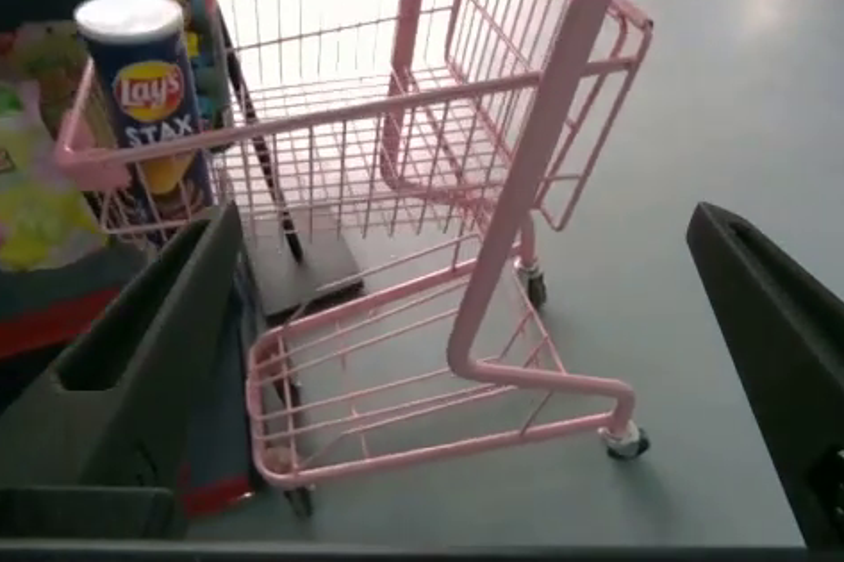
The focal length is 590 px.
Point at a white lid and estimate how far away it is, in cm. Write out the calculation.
Position in the image: (124, 18)
Endpoints: (75, 18), (182, 18)
Apparent size = 182 − 75 = 107 px
Physical size ≈ 7.0 cm
Depth = focal length × physical size ÷ apparent size = 590 × 7.0 ÷ 107 = 38.6 cm
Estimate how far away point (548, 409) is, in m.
1.11
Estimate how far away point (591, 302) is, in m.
1.31
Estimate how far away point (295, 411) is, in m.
0.96
